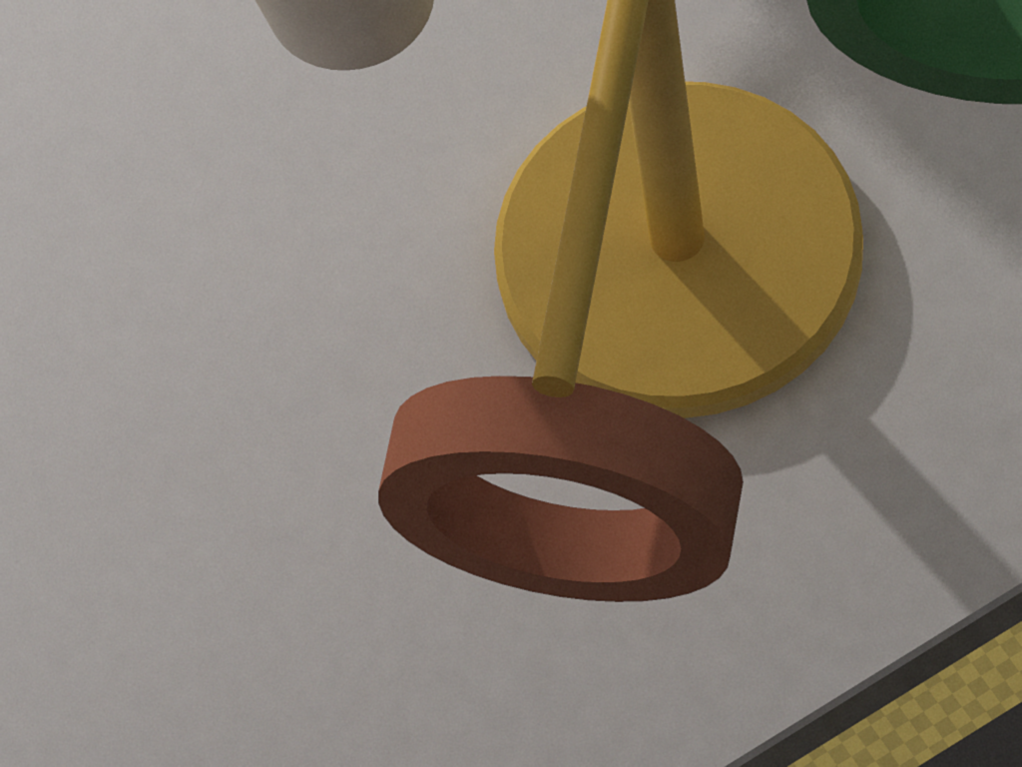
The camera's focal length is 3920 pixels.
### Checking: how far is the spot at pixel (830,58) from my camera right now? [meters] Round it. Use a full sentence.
From the lens, the spot at pixel (830,58) is about 1.4 m away.

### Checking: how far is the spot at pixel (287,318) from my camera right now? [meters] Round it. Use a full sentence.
From the lens, the spot at pixel (287,318) is about 1.4 m away.

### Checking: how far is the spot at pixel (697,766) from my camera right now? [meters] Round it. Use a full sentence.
From the lens, the spot at pixel (697,766) is about 1.3 m away.

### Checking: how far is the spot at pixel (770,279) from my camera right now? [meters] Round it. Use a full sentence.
From the lens, the spot at pixel (770,279) is about 1.3 m away.

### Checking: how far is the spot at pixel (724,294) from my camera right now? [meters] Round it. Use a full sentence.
From the lens, the spot at pixel (724,294) is about 1.3 m away.

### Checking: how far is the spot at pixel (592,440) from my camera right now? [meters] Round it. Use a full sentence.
From the lens, the spot at pixel (592,440) is about 1.1 m away.

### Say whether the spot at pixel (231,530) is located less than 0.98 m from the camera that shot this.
No.

